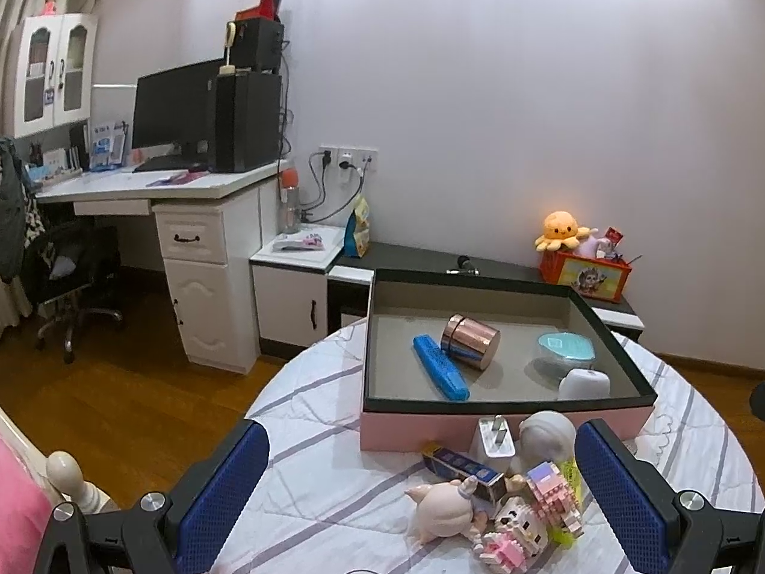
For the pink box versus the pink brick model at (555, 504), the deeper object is the pink box.
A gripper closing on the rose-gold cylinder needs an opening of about 2.3 in.
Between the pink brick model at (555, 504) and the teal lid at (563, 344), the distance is 8.8 in.
